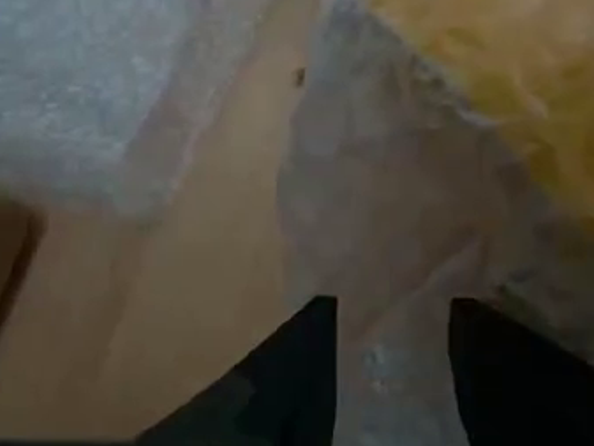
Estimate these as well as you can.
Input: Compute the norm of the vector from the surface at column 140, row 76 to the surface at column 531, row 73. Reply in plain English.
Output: The surface at column 531, row 73 lies at a distance from the surface at column 140, row 76 of about 11.5 centimetres.
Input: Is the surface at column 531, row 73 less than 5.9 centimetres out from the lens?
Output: Nope.
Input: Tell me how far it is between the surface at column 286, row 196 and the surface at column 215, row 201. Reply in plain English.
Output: The distance of the surface at column 286, row 196 from the surface at column 215, row 201 is about 2.3 centimetres.
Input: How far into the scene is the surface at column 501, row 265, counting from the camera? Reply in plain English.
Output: The surface at column 501, row 265 is at a depth of 11.1 centimetres.
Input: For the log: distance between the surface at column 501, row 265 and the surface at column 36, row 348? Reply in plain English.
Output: The real-world distance between the surface at column 501, row 265 and the surface at column 36, row 348 is approximately 12.4 centimetres.
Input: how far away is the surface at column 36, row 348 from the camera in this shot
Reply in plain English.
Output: The distance between the lens and the surface at column 36, row 348 is 15.9 centimetres.
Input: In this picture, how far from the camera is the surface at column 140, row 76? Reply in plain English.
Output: The surface at column 140, row 76 appears at a camera distance of 17.4 centimetres.
